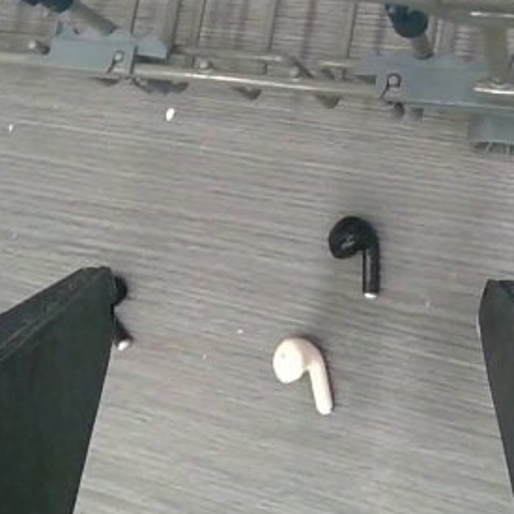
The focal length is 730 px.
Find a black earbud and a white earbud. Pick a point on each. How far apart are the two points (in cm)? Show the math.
Black earbud: pixel (352, 236), depth ≈ 27.7 cm
White earbud: pixel (298, 357), depth ≈ 27.7 cm
Gap in the image plane ≈ 5.0 cm
Depth gap = 27.7 − 27.7 = 0.0 cm
Straight-line distance = √(gap in the image plane² + depth gap²) = √(5.0² + 0.0²) = 5.0 cm
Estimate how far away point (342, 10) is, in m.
0.30
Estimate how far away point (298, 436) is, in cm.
28.6
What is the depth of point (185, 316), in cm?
30.3
